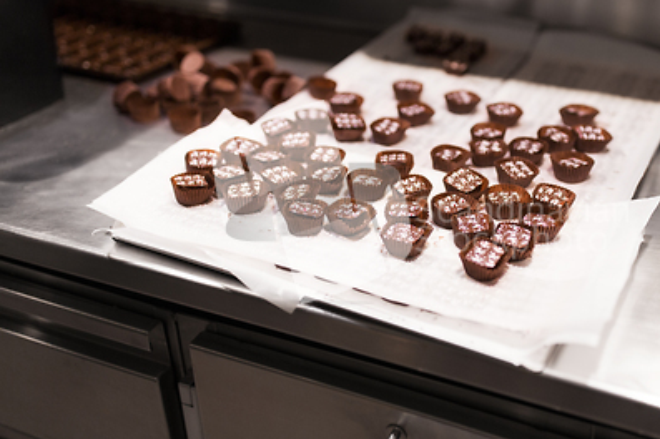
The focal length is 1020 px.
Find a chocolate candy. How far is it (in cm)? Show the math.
Pixel: (406, 238)
Edge pixels: (381, 240), (431, 233)
Apparent size = sqrt((431 - 381)^2 + (240 - 233)^2) = 50 px
Actual size ≈ 3.4 cm
Depth = focal length * actual size / apparent size = 1020 * 3.4 / 50 = 69.4 cm
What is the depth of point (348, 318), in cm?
64.5
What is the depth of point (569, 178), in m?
0.791
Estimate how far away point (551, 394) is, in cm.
61.0
